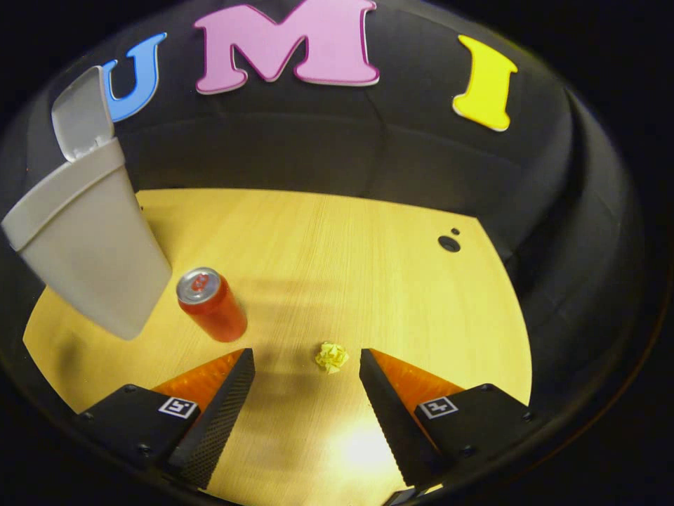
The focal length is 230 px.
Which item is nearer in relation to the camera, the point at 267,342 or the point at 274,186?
the point at 267,342

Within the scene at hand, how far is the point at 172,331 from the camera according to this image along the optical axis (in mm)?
235

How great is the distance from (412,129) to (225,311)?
483 millimetres

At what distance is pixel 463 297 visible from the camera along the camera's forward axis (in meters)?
0.35

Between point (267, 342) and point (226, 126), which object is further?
point (226, 126)

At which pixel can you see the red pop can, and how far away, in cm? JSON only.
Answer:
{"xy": [212, 305], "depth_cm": 18.5}

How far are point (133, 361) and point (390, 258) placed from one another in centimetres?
47.3

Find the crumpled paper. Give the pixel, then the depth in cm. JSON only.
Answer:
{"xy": [331, 357], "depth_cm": 24.1}

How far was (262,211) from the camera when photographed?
465 millimetres

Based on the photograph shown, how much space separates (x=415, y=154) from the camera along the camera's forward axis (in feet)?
1.40

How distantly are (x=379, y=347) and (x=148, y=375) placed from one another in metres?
0.33

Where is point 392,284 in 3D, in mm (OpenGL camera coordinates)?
(93, -57, -358)

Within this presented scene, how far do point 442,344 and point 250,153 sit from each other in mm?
562

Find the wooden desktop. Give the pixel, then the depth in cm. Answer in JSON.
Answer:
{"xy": [338, 253], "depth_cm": 39.7}

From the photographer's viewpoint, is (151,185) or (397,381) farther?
(151,185)

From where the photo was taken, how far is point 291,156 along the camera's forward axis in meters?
0.45

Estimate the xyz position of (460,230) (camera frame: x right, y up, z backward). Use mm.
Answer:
(322, 65, -509)

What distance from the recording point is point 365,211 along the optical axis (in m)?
0.51

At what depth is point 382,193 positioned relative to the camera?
0.53 meters

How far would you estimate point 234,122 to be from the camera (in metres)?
0.36
